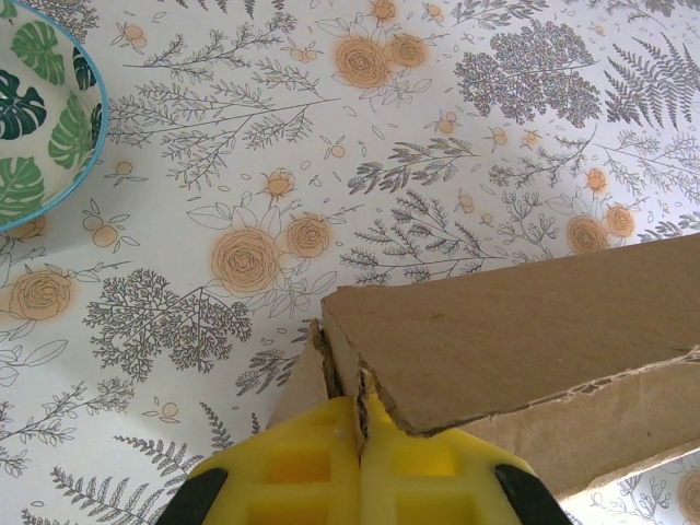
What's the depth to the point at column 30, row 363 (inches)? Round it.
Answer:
8
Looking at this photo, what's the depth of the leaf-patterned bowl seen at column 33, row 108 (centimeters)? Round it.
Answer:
23
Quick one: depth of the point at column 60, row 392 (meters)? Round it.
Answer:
0.21
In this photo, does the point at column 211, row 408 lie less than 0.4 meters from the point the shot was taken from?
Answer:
yes
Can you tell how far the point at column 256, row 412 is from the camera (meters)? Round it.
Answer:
0.24
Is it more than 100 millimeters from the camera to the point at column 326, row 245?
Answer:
yes
